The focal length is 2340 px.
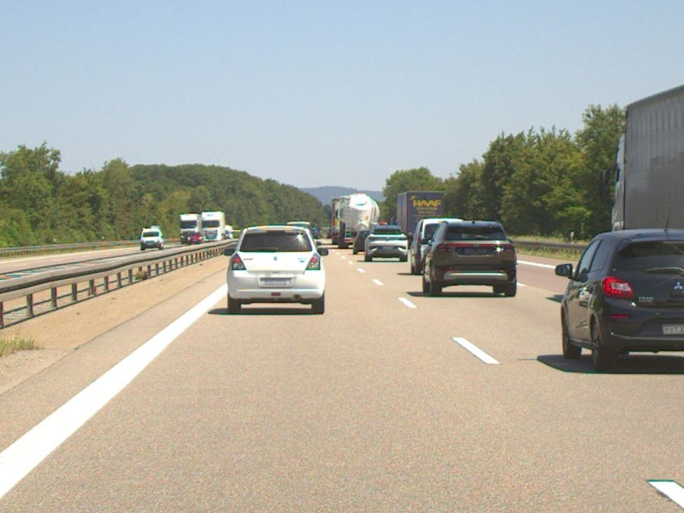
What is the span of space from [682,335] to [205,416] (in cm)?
613

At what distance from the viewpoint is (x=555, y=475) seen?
564 inches

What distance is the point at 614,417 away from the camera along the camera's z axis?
18.9 m

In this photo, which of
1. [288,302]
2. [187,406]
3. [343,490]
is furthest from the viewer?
[288,302]

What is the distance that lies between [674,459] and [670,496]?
212 centimetres

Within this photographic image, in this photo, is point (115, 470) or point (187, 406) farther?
point (187, 406)

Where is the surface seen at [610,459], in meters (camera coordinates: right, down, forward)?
(1.76, 1.32, 15.36)

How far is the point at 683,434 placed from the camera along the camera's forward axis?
57.0 feet

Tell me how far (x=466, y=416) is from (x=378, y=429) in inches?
60.0

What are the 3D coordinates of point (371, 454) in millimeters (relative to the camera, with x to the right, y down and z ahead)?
(198, 1318, 15668)

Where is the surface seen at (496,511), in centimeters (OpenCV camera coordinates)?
(82, 135, 1249)

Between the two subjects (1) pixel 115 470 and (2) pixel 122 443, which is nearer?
(1) pixel 115 470

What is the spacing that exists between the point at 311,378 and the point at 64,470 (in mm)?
8832

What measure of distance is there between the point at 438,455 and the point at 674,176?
30394mm

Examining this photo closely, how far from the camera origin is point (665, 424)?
18044 mm

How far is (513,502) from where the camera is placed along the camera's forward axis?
1297 cm

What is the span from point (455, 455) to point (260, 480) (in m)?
2.09

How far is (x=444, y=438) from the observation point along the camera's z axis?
16834mm

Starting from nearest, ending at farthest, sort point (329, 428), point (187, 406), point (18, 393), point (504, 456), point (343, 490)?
point (343, 490) < point (504, 456) < point (329, 428) < point (187, 406) < point (18, 393)

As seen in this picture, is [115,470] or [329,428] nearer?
[115,470]

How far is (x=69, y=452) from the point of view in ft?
51.1

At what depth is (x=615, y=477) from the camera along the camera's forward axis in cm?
1426

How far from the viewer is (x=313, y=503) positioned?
42.2 feet
